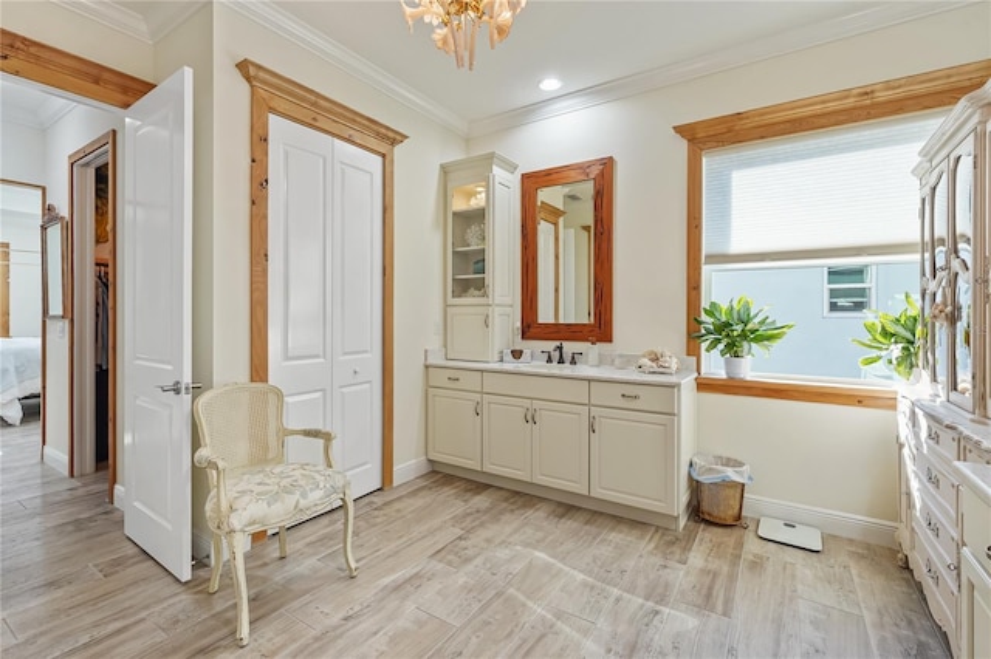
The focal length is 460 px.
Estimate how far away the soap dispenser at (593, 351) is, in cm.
350.2
